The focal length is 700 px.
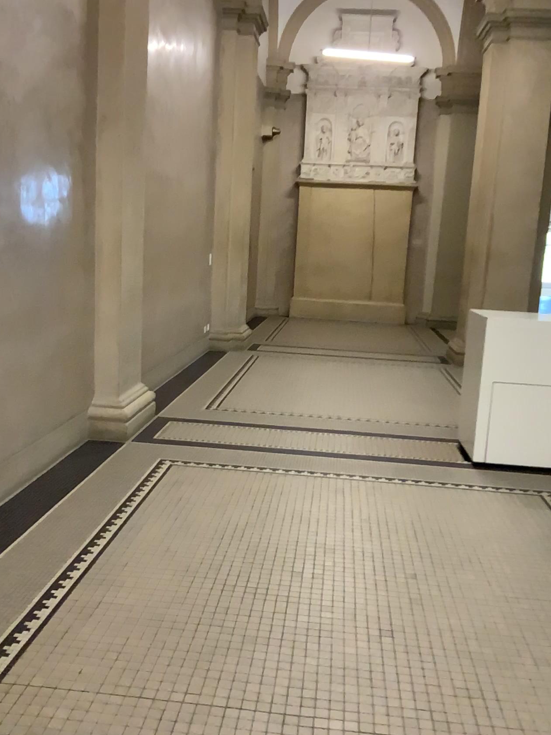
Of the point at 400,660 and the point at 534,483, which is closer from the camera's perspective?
the point at 400,660

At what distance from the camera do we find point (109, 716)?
206 cm

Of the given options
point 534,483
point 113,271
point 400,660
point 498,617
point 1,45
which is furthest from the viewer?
point 113,271

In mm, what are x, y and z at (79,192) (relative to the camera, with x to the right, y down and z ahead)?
(-1224, -1096, 4368)

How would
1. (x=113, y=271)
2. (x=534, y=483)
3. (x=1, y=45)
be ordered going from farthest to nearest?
(x=113, y=271)
(x=534, y=483)
(x=1, y=45)

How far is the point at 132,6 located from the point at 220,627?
3970 millimetres

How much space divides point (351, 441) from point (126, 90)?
284cm

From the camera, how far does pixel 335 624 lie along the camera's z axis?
8.53 ft

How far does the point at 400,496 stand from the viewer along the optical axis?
400 centimetres

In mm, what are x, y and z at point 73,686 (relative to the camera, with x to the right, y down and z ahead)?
(-624, 986, 2185)

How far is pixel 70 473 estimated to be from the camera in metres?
4.10

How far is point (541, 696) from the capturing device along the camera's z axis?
2.25 m

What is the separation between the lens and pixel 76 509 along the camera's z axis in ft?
11.7

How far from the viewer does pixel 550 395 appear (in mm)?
4556

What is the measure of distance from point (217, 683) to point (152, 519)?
1346 millimetres

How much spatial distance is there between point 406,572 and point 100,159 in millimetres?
3226

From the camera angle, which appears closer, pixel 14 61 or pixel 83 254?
pixel 14 61

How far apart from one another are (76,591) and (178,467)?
1.55 m

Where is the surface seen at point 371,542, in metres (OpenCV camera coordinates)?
(0.46, 0.83, 3.35)

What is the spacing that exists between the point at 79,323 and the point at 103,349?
34 cm

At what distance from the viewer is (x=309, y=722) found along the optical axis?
2061mm

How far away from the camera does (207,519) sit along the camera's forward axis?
3.52 meters
